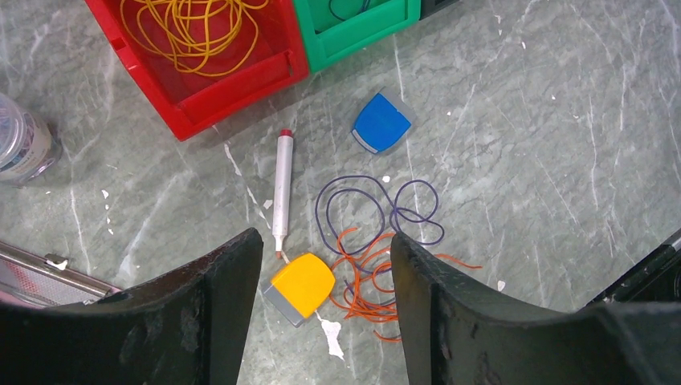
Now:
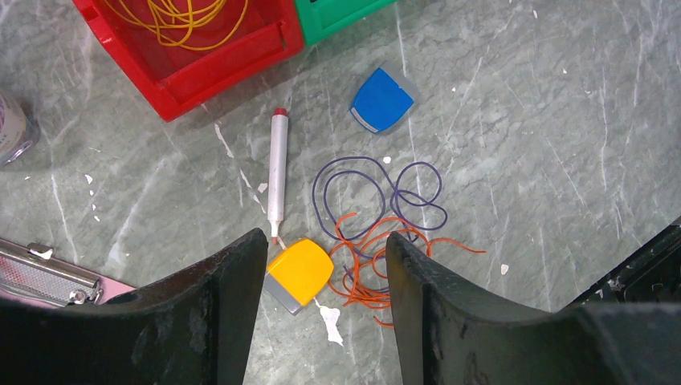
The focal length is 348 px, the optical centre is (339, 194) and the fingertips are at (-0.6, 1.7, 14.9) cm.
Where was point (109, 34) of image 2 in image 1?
[134, 61]
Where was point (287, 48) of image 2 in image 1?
[294, 75]
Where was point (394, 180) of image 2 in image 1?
[393, 197]
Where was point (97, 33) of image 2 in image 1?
[124, 60]
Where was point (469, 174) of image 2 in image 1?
[465, 193]
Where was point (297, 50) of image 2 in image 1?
[302, 77]
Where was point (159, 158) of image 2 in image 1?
[171, 175]
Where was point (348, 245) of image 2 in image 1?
[349, 259]
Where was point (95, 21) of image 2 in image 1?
[123, 50]
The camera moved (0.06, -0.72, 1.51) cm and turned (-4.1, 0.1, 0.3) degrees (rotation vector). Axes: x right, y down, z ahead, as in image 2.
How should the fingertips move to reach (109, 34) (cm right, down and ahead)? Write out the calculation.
Same point in image 1: (134, 61)
Lens distortion: small
With the camera's turn undone = (134, 61) rotated by (4.1, -0.1, -0.3) degrees = (126, 33)
Parallax in x = 126 - 109 = 17 px
Pixels from centre = 126 - 339 = -213 px
Depth = (focal length * move right - pixels from centre * move ahead) / parallax = (348 * 0.06 - (-213) * 1.51) / 17 = (20.88 - (-321.63)) / 17 = 342.51 / 17 = 20.1 cm
Right of the camera ~ -13.5 cm
Down from the camera ~ -9.5 cm
Offset = (right, down, depth) - fingertips = (-13.5, -9.5, 20.1) - (-0.6, 1.7, 14.9) = (-12.9, -11.2, 5.2) cm
Between the fingers? no
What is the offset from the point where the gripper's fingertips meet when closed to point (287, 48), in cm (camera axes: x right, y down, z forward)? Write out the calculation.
Same point in image 1: (294, 75)
Lens distortion: small
With the camera's turn undone = (294, 75) rotated by (4.1, -0.1, -0.3) degrees = (291, 47)
Parallax in x = 291 - 287 = 4 px, too small to triangulate
Depth ~ 26.2 cm
Right of the camera = (x - centre x) * depth / focal length = (287 - 339) * 26.2 / 348 = -3.9 cm
Down from the camera = (y - centre y) * depth / focal length = (48 - 194) * 26.2 / 348 = -11.0 cm
Offset = (right, down, depth) - fingertips = (-3.9, -11.0, 26.2) - (-0.6, 1.7, 14.9) = (-3.3, -12.7, 11.3) cm
Between the fingers? no
